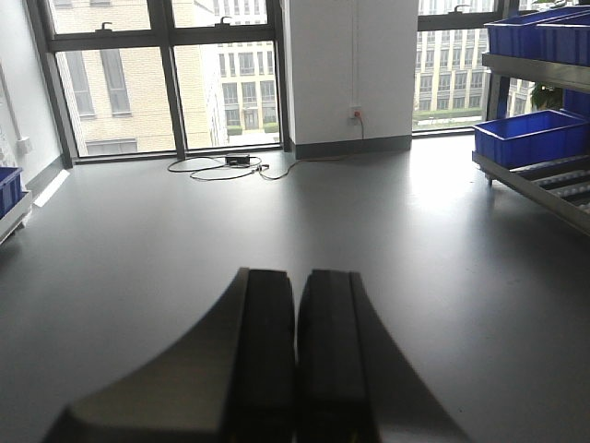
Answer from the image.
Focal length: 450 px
The camera depth at the spot at x=375, y=159 is 3.25 metres.
Relative to the camera, the spot at x=366, y=228 sits at a depth of 2.23 metres.
In the real scene, the spot at x=109, y=77 and the spot at x=367, y=390 are separated by 3.63 metres, point to point.
The estimated depth of the spot at x=200, y=191 from the camera is 2.83 metres.
The spot at x=109, y=77 has a depth from the camera of 3.34 metres.
